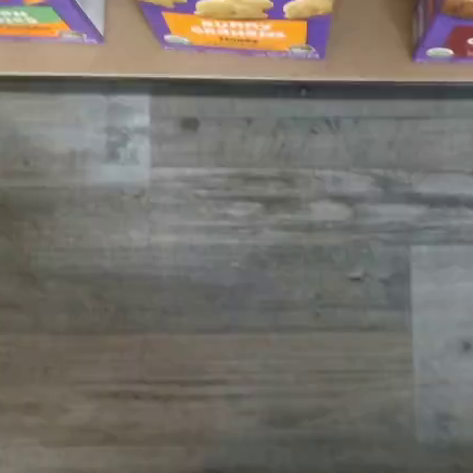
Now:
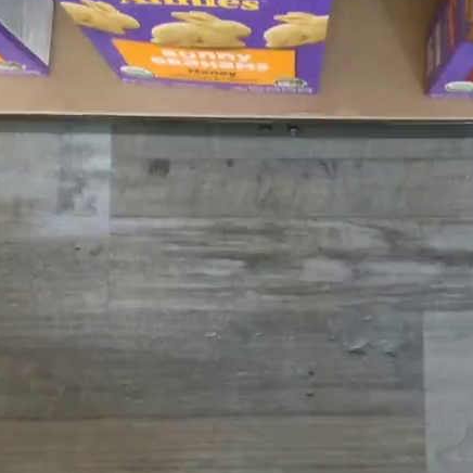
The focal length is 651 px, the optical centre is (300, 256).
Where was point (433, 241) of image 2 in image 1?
[419, 187]
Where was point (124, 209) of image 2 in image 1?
[161, 160]
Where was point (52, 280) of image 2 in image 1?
[102, 219]
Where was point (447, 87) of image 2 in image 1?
[428, 53]
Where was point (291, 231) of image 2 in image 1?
[301, 178]
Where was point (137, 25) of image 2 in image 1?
[185, 0]
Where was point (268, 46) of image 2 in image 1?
[286, 17]
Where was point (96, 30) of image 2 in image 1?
[151, 5]
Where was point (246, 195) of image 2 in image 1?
[263, 148]
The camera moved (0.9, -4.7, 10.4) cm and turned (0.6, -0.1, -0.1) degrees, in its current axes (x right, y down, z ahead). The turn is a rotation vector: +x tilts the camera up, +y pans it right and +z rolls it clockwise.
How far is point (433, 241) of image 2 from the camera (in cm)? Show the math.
Same point in image 1: (419, 187)
Lens distortion: small
Without the rotation = (419, 187) rotated by (-0.6, 0.1, 0.1) degrees = (420, 194)
Shift in y = 194 - 241 = -47 px
Pixels from centre = 194 - 256 = -62 px
Depth = (focal length × move down - pixels from centre × move ahead) / shift = (651 × (-4.7) - (-62) × 10.4) / (-47) = (-3059.7 - (-644.8)) / (-47) = -2414.9 / (-47) = 51.4 cm
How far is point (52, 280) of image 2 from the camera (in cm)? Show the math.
Same point in image 1: (102, 219)
Lens distortion: small
Without the rotation = (102, 219) rotated by (-0.6, 0.1, 0.1) degrees = (103, 226)
Shift in y = 226 - 280 = -54 px
Pixels from centre = 226 - 256 = -30 px
Depth = (focal length × move down - pixels from centre × move ahead) / shift = (651 × (-4.7) - (-30) × 10.4) / (-54) = (-3059.7 - (-312)) / (-54) = -2747.7 / (-54) = 50.9 cm
